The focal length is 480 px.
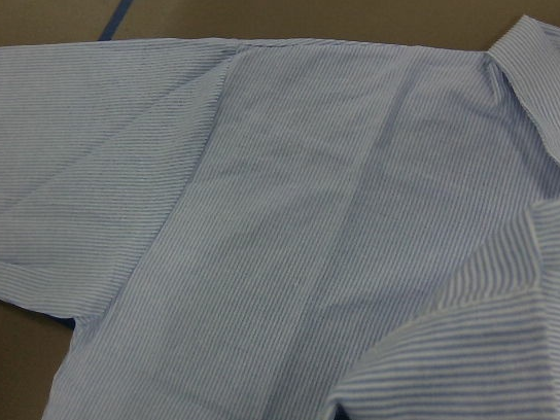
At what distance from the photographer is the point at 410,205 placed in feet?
1.002

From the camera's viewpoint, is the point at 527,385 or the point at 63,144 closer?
the point at 527,385

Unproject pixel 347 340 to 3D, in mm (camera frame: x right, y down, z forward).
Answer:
(40, 78, 288)

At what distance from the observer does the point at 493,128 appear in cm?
31.4

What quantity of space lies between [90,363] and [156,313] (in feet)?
0.167

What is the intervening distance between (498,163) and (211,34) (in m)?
0.227

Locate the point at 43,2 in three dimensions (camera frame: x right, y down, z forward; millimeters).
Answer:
(-195, -171, 388)

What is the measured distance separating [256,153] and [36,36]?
0.213 m

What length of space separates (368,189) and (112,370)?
19.8cm

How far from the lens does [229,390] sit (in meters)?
0.289

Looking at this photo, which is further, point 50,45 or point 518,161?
point 50,45

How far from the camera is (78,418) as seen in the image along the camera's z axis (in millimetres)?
296

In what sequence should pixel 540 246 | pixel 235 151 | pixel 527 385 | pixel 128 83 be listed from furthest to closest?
1. pixel 128 83
2. pixel 235 151
3. pixel 540 246
4. pixel 527 385

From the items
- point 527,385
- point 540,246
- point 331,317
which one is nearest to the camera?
point 527,385

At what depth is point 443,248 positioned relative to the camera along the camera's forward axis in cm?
29.5

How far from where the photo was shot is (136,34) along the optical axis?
36.9cm

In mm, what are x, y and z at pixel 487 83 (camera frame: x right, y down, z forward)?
(141, -86, 319)

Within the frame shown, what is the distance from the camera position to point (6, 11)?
39.0 cm

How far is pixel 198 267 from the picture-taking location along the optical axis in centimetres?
31.3

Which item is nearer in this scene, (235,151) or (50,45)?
(235,151)

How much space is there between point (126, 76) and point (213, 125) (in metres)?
0.082

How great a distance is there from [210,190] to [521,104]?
0.211 meters

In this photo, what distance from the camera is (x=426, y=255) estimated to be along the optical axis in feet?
0.967
